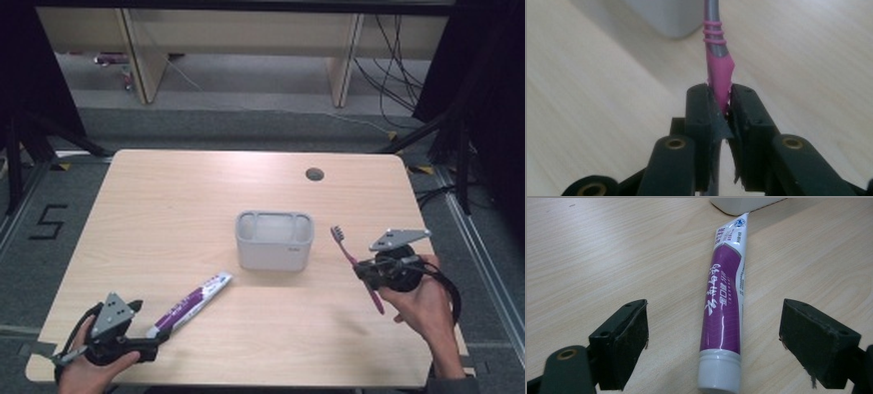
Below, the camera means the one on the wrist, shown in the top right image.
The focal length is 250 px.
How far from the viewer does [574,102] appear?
8.40 inches

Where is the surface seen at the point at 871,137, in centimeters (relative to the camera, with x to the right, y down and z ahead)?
(14.8, 3.4, 21.5)

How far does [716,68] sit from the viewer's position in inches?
3.61

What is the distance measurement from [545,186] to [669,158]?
0.587 feet

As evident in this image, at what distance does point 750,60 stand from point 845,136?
0.105m

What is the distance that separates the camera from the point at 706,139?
0.074m

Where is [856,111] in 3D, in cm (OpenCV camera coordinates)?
(14.0, 1.2, 22.3)

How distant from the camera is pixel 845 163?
207 mm

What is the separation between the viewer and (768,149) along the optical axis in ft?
0.237

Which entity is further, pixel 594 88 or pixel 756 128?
pixel 594 88

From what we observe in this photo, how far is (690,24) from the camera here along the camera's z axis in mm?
228

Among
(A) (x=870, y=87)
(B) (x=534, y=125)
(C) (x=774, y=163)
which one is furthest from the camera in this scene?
(A) (x=870, y=87)

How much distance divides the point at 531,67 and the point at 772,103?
0.222m

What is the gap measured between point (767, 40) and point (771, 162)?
19.4 cm

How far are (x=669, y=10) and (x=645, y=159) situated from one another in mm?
124

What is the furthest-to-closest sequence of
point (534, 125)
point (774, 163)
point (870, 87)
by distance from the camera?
point (870, 87), point (534, 125), point (774, 163)

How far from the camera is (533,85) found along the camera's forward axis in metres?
0.216

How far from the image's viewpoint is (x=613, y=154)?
0.660ft

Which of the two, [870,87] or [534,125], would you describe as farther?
[870,87]

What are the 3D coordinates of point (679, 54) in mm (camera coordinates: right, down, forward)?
(-19, -41, 233)

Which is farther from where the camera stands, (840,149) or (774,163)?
(840,149)

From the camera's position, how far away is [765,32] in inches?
9.65

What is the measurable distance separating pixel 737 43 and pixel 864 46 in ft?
0.420
